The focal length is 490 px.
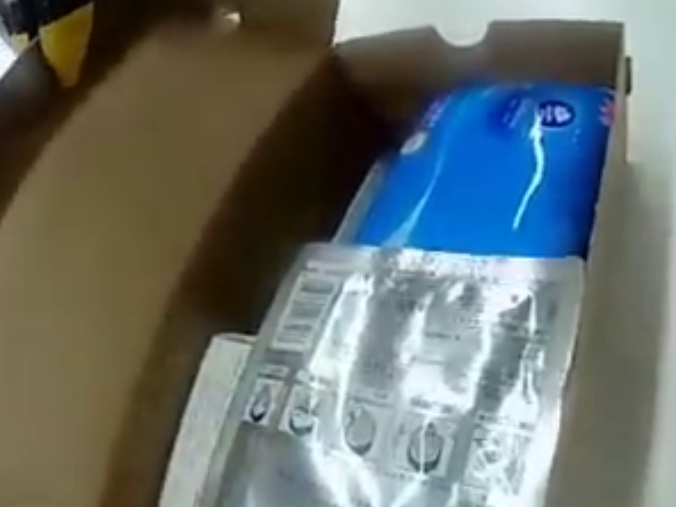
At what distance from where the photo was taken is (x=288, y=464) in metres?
0.148

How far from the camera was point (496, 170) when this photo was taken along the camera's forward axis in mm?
181

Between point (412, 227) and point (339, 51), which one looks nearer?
point (412, 227)

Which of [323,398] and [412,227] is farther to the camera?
[412,227]

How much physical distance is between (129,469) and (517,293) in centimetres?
16.0

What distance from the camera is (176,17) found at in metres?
0.215

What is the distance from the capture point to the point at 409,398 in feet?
0.462

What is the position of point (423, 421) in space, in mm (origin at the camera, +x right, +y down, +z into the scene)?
(24, 49, 134)

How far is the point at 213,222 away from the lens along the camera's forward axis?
0.205 m

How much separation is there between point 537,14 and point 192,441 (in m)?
0.396

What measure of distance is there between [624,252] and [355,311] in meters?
0.131

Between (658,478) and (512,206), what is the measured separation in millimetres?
119

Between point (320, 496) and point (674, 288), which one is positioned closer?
point (320, 496)

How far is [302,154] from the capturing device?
0.242 metres

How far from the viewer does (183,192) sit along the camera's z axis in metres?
0.198

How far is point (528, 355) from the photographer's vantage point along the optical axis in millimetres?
130

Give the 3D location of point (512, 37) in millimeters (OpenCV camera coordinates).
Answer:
(70, -103, 199)
